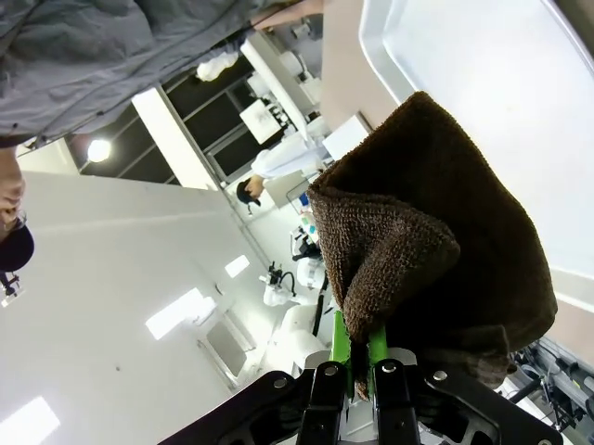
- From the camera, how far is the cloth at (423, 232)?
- Around 0.108 meters.
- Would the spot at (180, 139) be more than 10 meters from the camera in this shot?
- No.
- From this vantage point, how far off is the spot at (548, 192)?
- Close to 0.240 meters.
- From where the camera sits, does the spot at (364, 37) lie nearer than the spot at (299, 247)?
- Yes.
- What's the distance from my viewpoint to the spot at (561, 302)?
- 0.300 meters, roughly.
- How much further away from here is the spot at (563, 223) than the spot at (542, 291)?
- Roughly 0.117 meters farther from the camera.
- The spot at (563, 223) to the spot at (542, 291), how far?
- Best guess: 0.182 meters.
